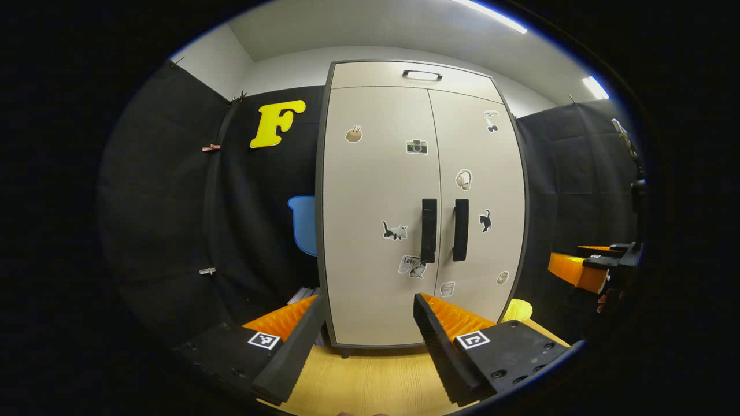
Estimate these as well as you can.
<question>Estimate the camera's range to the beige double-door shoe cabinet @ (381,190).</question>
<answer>0.368m</answer>
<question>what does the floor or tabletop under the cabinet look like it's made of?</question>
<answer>light-coloured wood</answer>
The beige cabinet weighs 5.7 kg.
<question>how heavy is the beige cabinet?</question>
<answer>The beige cabinet weighs 5.7 kg.</answer>
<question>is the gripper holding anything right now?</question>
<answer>nothing, the jaws are empty</answer>
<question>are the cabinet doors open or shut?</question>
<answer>Both cabinet doors are shut.</answer>
